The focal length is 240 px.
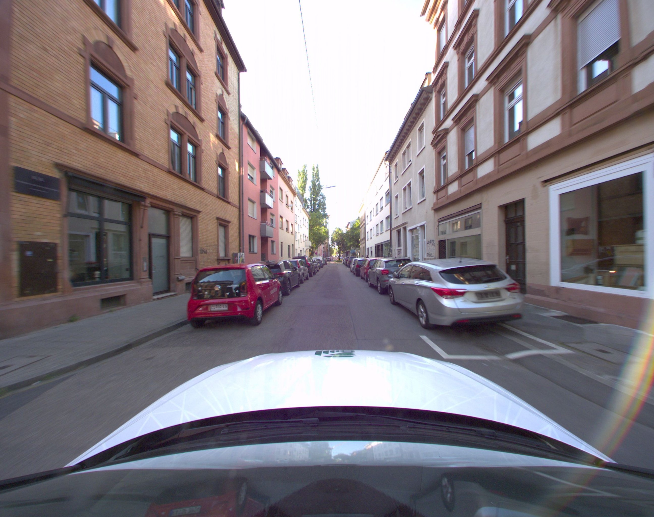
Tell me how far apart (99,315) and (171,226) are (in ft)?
14.4

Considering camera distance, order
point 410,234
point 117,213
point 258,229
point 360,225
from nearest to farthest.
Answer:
1. point 117,213
2. point 410,234
3. point 258,229
4. point 360,225

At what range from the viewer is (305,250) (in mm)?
51548

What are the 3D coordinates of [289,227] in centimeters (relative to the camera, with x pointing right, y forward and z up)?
(-579, 3388, 398)

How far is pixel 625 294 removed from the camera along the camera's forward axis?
4.72m

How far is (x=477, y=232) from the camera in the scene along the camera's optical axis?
9.63 meters

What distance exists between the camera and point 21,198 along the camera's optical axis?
193 inches

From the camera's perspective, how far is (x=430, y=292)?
5.06 m

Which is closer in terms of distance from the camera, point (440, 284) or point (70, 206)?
point (440, 284)

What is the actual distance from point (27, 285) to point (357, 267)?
17.3 m

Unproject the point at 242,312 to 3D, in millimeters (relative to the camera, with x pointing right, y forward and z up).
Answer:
(-1985, 5442, -1221)

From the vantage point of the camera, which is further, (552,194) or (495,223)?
(495,223)

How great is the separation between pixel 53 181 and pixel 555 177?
11.9 metres

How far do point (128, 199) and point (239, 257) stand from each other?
25.9 ft

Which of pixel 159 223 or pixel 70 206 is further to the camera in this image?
pixel 159 223

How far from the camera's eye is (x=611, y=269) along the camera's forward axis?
5442mm

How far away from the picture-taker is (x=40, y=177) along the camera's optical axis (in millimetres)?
5219

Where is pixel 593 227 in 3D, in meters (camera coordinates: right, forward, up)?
(6.71, 6.27, 0.74)

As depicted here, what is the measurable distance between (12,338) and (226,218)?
10.7m

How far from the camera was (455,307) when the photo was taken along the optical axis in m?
4.61

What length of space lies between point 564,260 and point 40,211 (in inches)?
485

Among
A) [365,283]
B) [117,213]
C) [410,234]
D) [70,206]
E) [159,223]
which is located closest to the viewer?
[70,206]

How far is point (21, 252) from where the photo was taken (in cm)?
492
